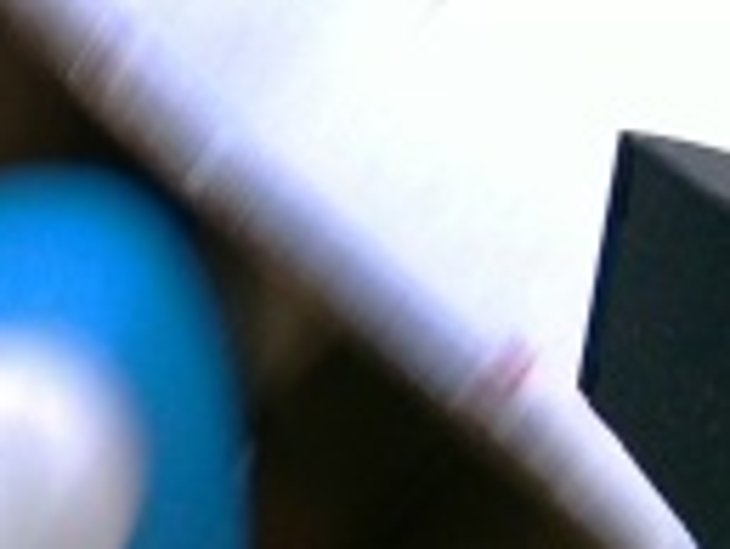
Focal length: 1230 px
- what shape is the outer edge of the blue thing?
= Its outer edge is rounded and curved.
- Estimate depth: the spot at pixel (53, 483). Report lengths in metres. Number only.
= 0.132
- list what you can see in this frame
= A blue rounded object with a whitish part, a blurry pale diagonal band with a reddish mark, a bright white area, and a dark angular object.
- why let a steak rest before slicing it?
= Resting helps the meat hold onto its juices when it's cut.
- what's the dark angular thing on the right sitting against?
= a bright white surface
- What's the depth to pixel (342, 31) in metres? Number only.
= 0.318
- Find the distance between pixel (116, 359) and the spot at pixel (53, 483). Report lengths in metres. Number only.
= 0.019
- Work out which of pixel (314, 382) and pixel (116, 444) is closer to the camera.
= pixel (116, 444)
